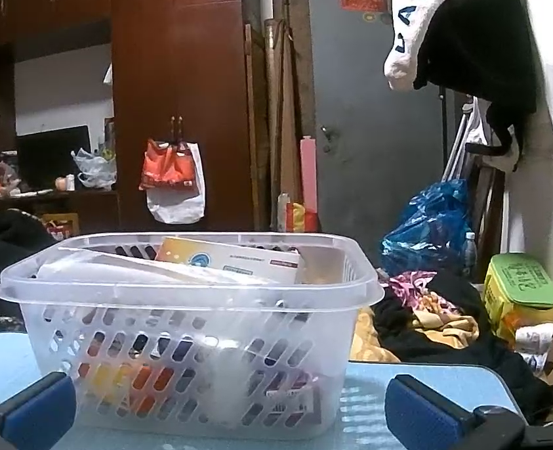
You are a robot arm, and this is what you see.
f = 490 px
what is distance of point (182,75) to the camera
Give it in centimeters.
The camera is 257.5 centimeters from point (182,75).
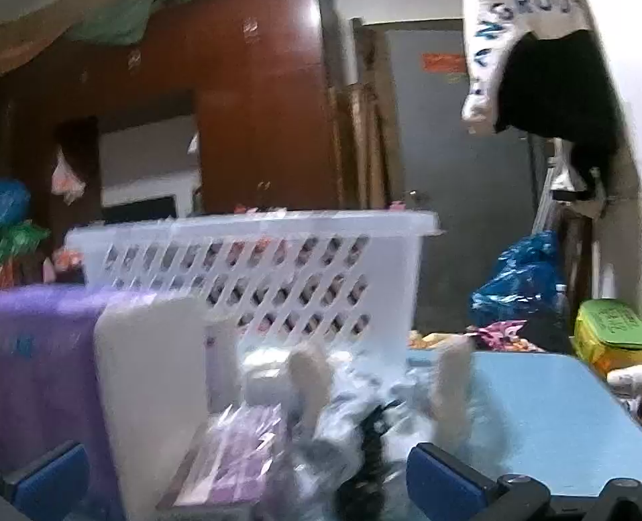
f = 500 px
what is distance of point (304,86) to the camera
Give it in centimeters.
The camera is 263.2 centimeters from point (304,86).
